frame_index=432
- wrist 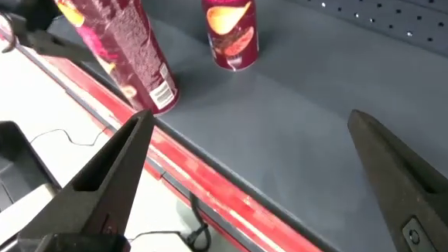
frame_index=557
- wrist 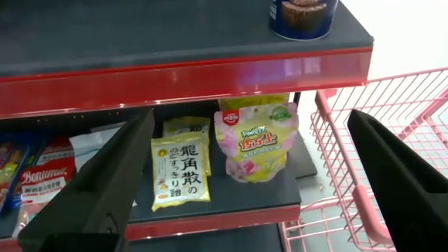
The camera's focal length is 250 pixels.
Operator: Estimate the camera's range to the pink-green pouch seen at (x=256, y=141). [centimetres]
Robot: 53.4
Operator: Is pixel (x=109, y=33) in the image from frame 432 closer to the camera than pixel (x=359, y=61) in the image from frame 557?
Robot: Yes
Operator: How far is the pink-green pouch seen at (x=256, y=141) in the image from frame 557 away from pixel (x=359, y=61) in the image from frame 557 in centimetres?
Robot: 30.2
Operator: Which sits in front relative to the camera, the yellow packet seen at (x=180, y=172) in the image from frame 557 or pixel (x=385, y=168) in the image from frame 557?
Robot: pixel (x=385, y=168) in the image from frame 557
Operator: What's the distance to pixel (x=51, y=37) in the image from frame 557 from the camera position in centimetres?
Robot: 28.7
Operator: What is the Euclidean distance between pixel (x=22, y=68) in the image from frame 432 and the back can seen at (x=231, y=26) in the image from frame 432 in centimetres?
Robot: 207.6
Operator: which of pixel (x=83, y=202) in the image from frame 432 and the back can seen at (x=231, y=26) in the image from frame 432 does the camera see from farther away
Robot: back can seen at (x=231, y=26) in the image from frame 432
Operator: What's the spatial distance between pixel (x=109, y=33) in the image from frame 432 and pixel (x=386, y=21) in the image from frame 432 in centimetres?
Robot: 34.1
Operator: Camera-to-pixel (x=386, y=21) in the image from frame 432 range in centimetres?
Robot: 33.0
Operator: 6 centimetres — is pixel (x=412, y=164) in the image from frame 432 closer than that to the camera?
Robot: No
